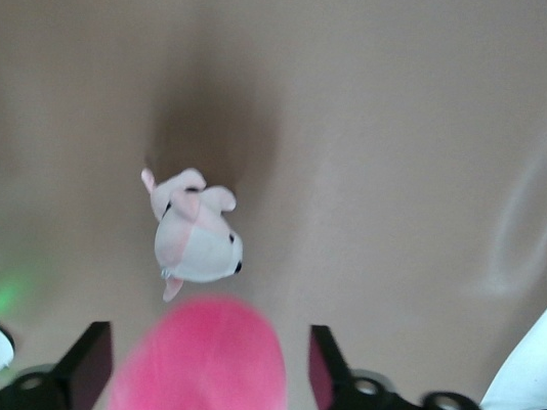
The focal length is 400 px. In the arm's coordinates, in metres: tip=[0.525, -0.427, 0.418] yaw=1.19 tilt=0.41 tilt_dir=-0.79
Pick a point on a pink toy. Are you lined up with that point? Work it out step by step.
Pink toy: at (202, 383)
Spot straight below the gripper: (277, 116)
Offset right in the picture ≈ -0.017 m
Offset up in the picture ≈ -0.069 m
Picture right, in the arm's axes = (cos(yaw), sin(yaw)) = (cos(1.19), sin(1.19)) = (0.372, 0.928)
Picture up, in the arm's axes = (-sin(yaw), cos(yaw)) = (-0.928, 0.372)
Move = offset right · picture right + offset up · picture up = -0.017 · (0.372, 0.928) + (-0.069) · (-0.928, 0.372) = (0.058, -0.041) m
Goal = tip + move = (0.525, -0.427) + (0.058, -0.041) = (0.583, -0.468) m
Length of the move = √(0.058² + (-0.041)²) = 0.071 m
Lined up (within 0.02 m)? 0.071 ≥ 0.02, so no
